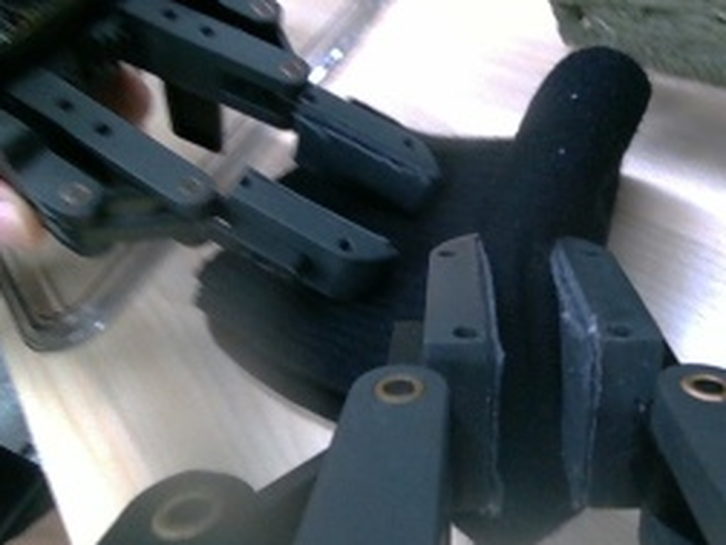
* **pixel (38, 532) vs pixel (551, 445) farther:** pixel (38, 532)
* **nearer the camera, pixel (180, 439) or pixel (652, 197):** pixel (652, 197)
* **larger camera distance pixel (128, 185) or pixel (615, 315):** pixel (128, 185)
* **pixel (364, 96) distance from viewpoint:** 22.2 cm
